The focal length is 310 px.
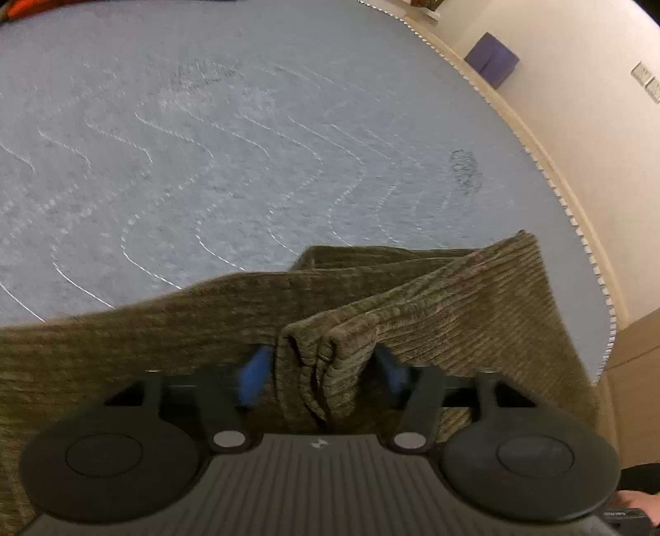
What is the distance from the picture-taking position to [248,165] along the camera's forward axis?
24.1 centimetres

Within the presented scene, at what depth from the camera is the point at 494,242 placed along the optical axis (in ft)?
1.21

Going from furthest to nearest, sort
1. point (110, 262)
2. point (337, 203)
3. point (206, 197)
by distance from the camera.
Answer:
point (337, 203) > point (206, 197) > point (110, 262)

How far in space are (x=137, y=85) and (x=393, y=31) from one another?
996mm

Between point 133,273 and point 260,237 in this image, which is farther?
point 260,237

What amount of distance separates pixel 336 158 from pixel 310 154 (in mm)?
29

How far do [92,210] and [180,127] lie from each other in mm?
113

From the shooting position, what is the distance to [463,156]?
0.46 meters

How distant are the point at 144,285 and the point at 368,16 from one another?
3.871 ft

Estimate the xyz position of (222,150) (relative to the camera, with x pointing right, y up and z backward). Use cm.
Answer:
(-8.6, 10.7, -23.6)

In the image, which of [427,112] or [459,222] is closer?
[459,222]

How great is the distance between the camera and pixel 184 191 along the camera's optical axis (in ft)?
0.67

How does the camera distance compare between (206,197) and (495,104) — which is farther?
(495,104)

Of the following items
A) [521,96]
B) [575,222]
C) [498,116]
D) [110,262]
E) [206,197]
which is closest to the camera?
[110,262]

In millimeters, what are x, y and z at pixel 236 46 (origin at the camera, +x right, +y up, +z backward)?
(-124, 333, -340)

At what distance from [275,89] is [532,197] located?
59.6 cm

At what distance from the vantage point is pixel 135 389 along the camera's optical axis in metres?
0.08

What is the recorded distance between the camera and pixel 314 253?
21.5cm

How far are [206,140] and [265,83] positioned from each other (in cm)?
14.5

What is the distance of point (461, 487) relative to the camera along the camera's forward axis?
4.6cm

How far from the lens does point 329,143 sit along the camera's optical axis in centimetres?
30.3

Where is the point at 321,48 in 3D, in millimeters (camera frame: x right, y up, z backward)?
(-2, 417, -448)

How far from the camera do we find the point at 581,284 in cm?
51.7
